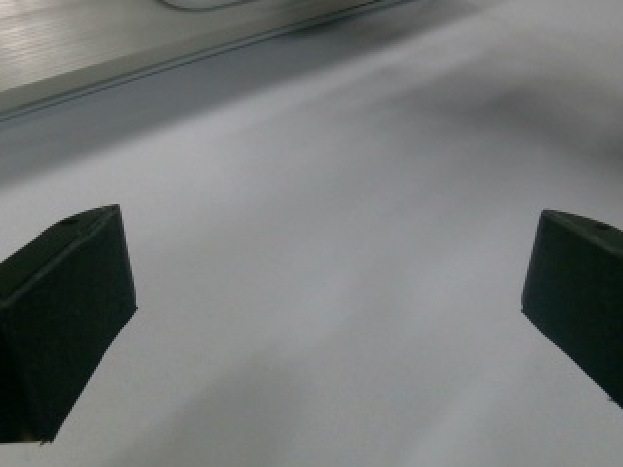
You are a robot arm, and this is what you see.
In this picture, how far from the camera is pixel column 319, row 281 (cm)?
Somewhere near 17 cm.
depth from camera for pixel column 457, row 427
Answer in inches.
5 in or so.
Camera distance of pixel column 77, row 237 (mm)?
Somewhere near 76 mm.
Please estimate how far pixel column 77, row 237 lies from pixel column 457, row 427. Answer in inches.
Roughly 5 in.
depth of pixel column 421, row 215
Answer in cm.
Close to 20 cm.
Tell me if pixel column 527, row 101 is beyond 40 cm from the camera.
No
